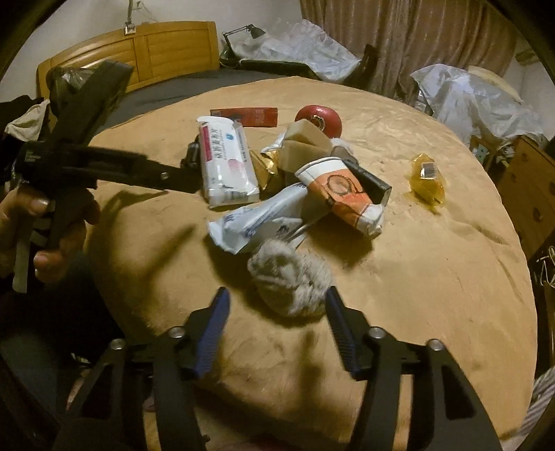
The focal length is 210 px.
Point to the grey furry ball, then give the depth in inches.
(290, 281), 5.2 in
In the actual world, pixel (264, 215) is how far from pixel (134, 317)? (in inches) Number only.
5.3
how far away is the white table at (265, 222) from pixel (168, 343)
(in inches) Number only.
not visible
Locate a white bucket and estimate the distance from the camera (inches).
no white bucket in view
Where in the image do you see the yellow wrapper, and how far from the camera (in inches)?
(427, 184), 9.3 in
